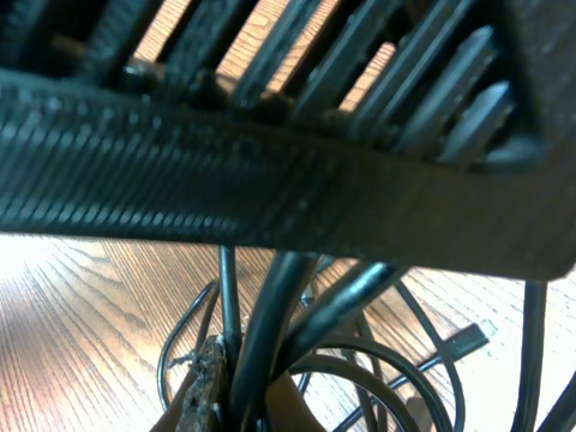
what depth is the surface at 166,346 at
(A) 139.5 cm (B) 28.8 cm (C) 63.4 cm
(B)

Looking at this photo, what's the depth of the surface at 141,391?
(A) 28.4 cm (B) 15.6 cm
(A)

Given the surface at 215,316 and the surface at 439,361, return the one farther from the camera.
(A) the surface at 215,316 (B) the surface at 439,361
(A)

